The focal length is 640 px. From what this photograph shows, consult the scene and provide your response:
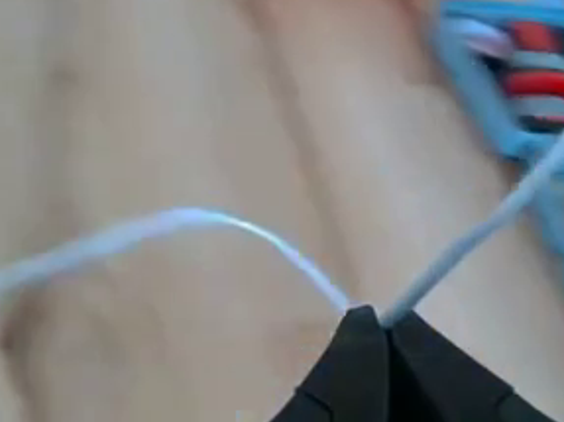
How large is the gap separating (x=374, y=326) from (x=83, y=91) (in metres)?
0.23

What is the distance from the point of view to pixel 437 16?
1.246ft

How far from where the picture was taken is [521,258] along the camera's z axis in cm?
30.2

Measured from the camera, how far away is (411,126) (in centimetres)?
33.9

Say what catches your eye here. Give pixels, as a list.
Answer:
- white cord (537, 183)

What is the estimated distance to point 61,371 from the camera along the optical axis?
0.702 feet

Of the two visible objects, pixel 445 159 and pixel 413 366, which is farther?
pixel 445 159

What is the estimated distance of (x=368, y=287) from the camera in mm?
267

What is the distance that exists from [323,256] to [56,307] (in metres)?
0.11

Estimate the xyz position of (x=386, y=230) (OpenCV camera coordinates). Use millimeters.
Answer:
(48, 9, 290)

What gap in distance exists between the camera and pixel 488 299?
0.923 feet

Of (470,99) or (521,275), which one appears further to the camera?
(470,99)

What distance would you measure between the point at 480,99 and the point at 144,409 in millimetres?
239

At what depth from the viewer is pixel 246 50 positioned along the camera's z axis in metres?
0.34

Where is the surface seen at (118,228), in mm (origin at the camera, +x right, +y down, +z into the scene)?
(-63, 7, 253)

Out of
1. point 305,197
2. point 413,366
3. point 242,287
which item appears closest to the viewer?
point 413,366

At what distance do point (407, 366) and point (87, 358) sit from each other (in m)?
0.16

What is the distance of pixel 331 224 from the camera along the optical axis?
0.28 metres
